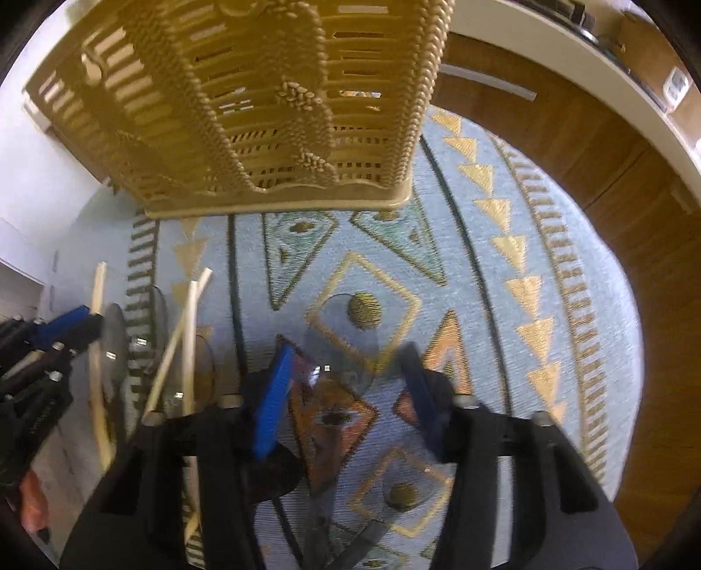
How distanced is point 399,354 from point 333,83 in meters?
0.120

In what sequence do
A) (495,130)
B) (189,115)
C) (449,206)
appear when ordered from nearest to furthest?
(189,115), (449,206), (495,130)

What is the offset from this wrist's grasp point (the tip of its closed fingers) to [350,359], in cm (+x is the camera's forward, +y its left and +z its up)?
(0.2, 0.0, 0.0)

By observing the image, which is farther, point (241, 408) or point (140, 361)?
point (140, 361)

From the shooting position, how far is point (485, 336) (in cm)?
13.3

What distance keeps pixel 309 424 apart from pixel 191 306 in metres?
0.090

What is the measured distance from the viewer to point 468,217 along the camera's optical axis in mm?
151

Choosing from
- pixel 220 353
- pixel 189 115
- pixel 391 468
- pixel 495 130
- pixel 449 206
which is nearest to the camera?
pixel 189 115

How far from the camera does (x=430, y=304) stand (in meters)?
0.139

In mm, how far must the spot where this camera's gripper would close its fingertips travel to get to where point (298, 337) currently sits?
29

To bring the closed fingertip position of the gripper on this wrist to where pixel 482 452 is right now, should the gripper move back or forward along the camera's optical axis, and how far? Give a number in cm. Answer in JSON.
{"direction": "back", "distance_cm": 7.8}

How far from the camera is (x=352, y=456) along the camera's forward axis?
0.367 feet

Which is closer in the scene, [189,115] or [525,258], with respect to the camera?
[189,115]

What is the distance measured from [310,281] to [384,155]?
0.249 feet

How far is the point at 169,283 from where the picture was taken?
14.6 cm

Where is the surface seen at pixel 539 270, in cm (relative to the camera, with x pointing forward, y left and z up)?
(14.1, -12.2, 1.0)

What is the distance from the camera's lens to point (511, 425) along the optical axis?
6.1 cm

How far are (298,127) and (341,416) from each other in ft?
0.399

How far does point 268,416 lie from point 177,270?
0.411 feet

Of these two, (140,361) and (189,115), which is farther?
(140,361)

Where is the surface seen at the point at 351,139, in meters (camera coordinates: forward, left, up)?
(0.089, -0.001, 0.054)

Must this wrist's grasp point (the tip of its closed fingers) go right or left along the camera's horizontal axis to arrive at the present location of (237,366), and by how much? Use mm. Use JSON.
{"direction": "left", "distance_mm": 60}

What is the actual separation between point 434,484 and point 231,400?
11.3 cm

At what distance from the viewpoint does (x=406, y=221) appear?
0.152m

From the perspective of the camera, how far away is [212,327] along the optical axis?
0.137 metres

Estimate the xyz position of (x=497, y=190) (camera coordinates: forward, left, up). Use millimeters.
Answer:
(156, -102, 65)

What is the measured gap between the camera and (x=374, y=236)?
0.149 meters
